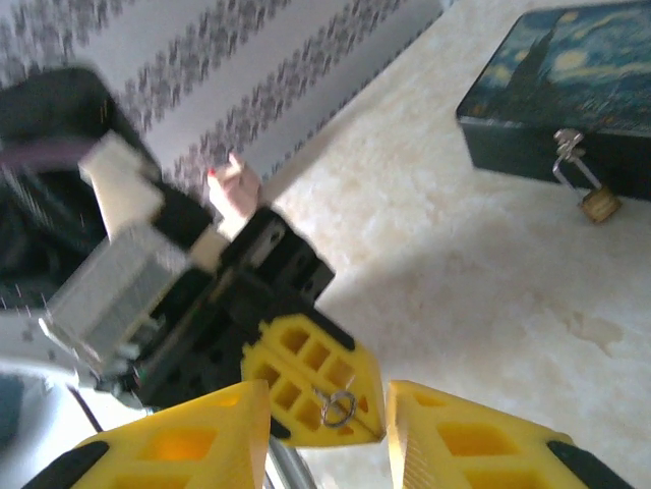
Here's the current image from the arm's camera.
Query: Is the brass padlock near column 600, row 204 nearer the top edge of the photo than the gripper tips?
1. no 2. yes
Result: 2
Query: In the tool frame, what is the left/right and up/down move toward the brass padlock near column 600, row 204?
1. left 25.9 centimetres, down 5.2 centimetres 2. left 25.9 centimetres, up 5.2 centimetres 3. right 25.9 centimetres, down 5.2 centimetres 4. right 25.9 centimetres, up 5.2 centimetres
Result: 3
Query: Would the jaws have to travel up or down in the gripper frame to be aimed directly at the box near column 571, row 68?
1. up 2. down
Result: 1
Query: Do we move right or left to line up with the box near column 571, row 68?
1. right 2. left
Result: 1
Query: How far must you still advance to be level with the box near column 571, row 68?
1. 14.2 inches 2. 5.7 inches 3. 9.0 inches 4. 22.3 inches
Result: 1
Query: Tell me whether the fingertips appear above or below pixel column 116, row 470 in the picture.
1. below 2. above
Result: 2
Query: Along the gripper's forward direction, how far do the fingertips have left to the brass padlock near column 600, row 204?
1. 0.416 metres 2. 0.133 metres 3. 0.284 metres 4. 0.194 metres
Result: 3
